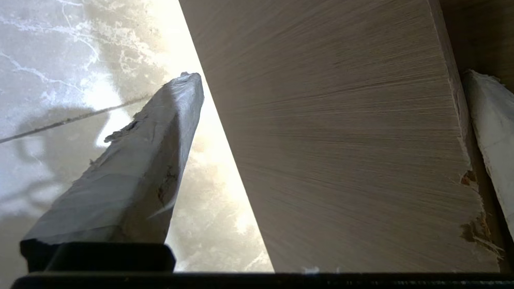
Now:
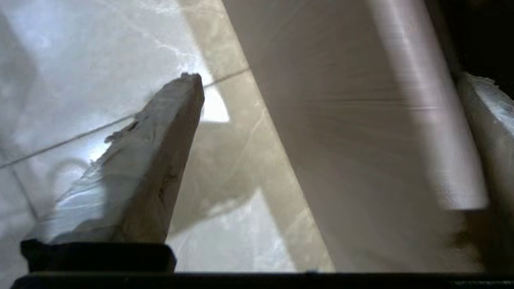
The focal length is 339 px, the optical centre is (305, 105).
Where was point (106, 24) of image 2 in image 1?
out of view
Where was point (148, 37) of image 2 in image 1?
[3, 57]
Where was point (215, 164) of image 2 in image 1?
hidden
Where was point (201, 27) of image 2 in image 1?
[77, 52]
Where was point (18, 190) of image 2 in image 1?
out of view
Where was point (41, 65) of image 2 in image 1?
out of view
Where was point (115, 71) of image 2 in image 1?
out of view
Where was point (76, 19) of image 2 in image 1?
out of view
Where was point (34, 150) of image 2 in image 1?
out of view
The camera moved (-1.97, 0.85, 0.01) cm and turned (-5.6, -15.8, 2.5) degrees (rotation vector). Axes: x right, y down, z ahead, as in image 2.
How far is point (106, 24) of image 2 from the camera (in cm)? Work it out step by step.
Same point in image 1: out of view, so can't triangulate
Estimated depth: about 47.4 cm
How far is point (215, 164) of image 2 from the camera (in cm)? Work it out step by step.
Same point in image 1: hidden, so can't triangulate
Estimated depth: about 51.0 cm
